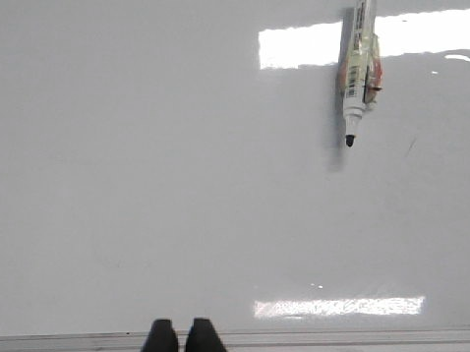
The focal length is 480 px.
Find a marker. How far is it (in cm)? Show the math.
Location: (361, 73)
Endpoints: (341, 73), (381, 73)
Apparent size = 381 - 341 = 40 px
Actual size: about 2.8 cm
Depth = focal length * actual size / apparent size = 480 * 2.8 / 40 = 33.6 cm
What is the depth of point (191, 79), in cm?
37.5
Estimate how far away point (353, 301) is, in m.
0.324
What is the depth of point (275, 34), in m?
0.378
